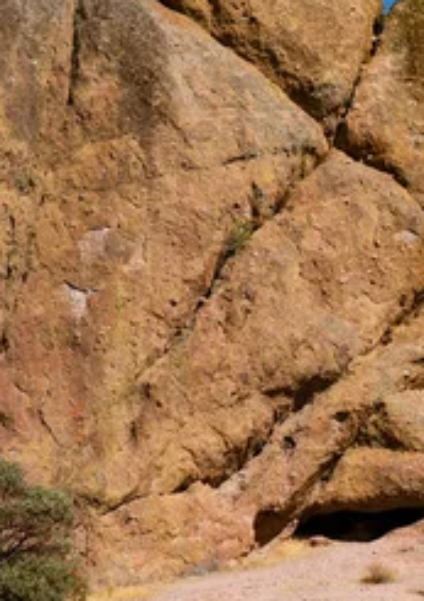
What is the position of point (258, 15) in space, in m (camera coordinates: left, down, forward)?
(-0.74, -4.50, 23.27)

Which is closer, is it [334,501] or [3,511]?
[3,511]

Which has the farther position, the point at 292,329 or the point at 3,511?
the point at 292,329

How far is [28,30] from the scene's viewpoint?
21.0 meters

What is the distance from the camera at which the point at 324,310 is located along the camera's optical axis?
2182 centimetres

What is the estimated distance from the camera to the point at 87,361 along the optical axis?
19.6m

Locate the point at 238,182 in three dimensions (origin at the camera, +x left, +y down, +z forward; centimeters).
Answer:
(-39, -172, 2152)

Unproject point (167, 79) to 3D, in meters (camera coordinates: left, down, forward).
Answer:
(0.64, -3.21, 21.32)

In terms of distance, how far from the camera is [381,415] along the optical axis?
71.8 feet

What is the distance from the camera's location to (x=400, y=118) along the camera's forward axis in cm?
2399

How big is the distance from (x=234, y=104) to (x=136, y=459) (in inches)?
231

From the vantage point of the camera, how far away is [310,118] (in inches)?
910

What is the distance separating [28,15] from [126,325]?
4831mm

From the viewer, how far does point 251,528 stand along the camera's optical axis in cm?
2055

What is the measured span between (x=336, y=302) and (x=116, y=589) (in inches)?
235

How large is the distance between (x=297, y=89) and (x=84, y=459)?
7453mm

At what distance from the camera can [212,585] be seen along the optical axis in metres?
17.7

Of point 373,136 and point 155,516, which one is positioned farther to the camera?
point 373,136

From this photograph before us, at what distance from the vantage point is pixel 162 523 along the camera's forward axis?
19.3 metres

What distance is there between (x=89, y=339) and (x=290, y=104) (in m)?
5.65

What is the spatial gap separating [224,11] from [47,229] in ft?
16.7
